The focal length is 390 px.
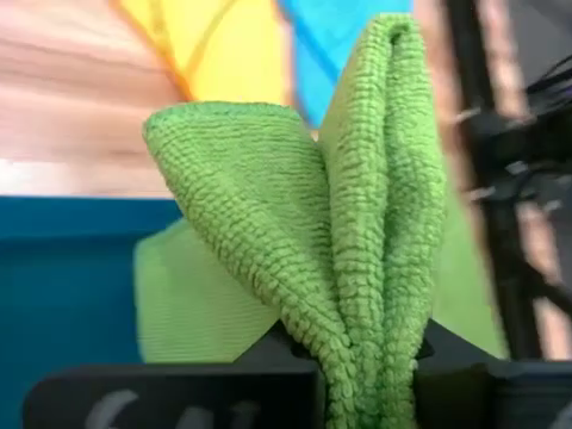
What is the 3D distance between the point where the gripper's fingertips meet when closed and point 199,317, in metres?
0.075

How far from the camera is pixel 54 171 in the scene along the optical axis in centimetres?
25.0

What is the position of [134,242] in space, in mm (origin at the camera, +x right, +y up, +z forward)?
(-104, -19, 268)

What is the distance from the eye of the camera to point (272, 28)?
0.366 m

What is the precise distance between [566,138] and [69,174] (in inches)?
18.58

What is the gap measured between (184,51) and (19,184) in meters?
0.150

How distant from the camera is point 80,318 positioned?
242mm

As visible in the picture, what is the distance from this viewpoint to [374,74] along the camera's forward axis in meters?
0.083

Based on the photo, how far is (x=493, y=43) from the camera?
62.0cm

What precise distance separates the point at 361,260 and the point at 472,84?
0.556 metres

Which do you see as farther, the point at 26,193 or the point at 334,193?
the point at 26,193

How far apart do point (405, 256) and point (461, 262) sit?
0.427 m

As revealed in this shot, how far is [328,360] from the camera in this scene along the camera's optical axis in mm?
60

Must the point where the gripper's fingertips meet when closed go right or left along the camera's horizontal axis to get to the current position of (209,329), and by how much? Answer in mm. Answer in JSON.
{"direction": "left", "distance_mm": 45}

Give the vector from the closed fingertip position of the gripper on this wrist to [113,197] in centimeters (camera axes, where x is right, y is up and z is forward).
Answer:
(-13.1, 3.2, 15.8)

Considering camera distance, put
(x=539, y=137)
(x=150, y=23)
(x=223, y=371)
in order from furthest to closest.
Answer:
(x=539, y=137)
(x=150, y=23)
(x=223, y=371)

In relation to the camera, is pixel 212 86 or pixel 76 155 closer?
pixel 76 155

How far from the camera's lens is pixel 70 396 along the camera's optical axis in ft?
0.118

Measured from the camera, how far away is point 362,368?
0.061m

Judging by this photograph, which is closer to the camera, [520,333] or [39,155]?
[39,155]

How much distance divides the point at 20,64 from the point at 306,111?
222mm

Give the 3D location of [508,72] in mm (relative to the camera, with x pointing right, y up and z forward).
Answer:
(374, 240, 631)

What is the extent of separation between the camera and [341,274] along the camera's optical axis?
6.9cm

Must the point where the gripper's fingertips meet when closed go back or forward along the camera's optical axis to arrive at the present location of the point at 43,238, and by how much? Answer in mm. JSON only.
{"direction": "forward", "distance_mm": 130}

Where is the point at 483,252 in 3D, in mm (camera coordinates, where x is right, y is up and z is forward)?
(257, -49, 490)

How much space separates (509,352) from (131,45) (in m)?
0.523

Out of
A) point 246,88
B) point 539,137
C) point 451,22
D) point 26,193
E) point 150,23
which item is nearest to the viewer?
point 26,193
